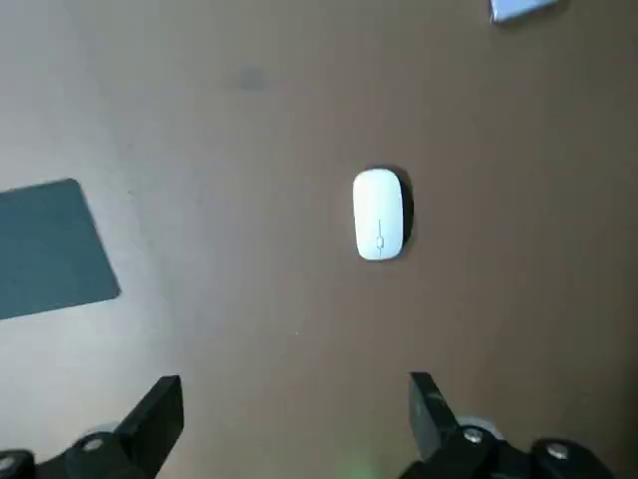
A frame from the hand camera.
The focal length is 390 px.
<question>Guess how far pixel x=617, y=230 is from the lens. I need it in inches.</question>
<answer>19.3 in</answer>
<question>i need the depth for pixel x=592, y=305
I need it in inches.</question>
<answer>20.4 in</answer>
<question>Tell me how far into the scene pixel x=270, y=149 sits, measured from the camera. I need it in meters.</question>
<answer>0.468 m</answer>
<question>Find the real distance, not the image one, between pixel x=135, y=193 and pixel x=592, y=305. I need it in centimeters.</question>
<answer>62.1 cm</answer>
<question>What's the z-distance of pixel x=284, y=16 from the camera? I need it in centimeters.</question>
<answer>42.9 cm</answer>
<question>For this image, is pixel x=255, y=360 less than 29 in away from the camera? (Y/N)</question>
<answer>Y</answer>
